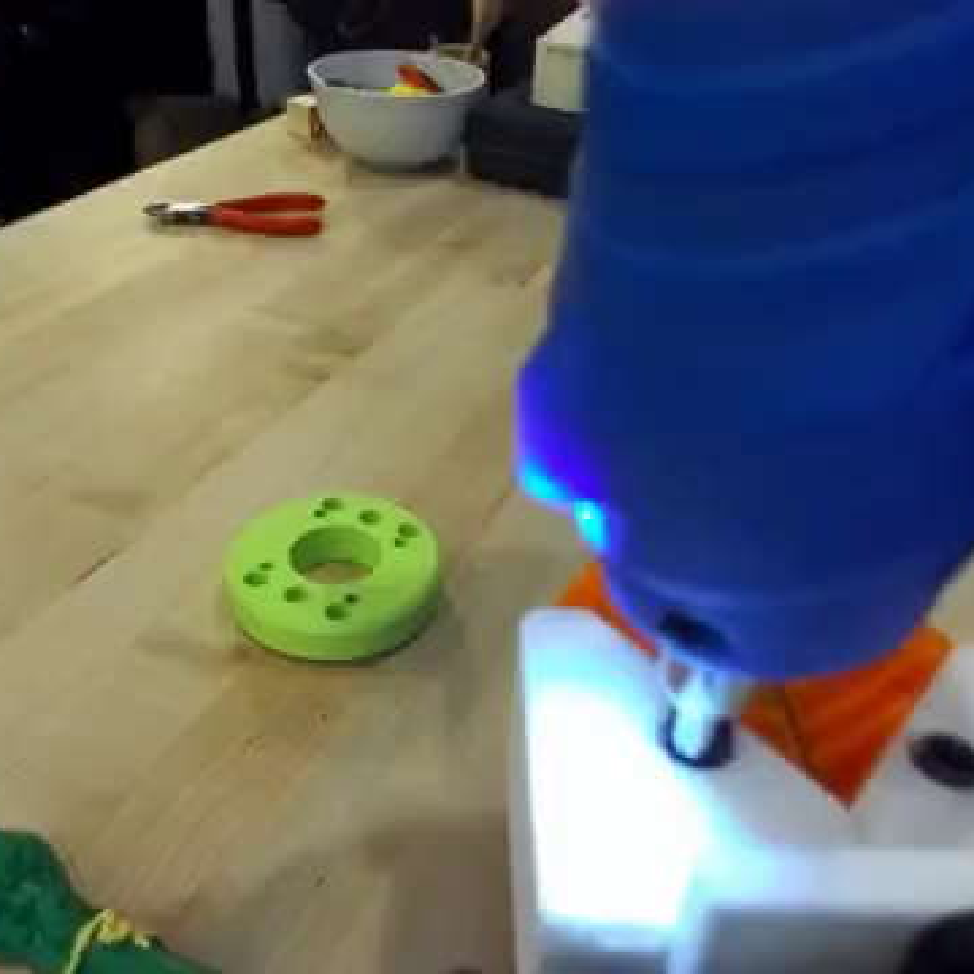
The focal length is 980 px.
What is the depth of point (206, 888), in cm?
30.9
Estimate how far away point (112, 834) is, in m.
0.32
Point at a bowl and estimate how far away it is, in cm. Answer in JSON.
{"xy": [401, 133], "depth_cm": 82.2}
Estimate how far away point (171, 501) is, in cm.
46.6
